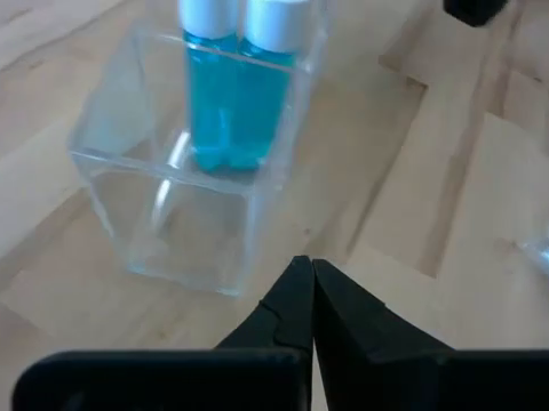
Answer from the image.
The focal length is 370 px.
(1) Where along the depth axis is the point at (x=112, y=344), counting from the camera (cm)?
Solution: 14.5 cm
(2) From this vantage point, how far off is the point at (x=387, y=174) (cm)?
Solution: 21.9 cm
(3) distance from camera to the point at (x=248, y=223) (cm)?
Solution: 18.4 cm
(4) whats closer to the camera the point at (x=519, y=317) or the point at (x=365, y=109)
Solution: the point at (x=519, y=317)
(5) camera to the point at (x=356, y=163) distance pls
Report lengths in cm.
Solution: 22.0 cm
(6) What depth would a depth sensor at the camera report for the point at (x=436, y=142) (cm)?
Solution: 24.2 cm
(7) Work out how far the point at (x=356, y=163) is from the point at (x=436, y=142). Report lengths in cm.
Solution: 6.4 cm
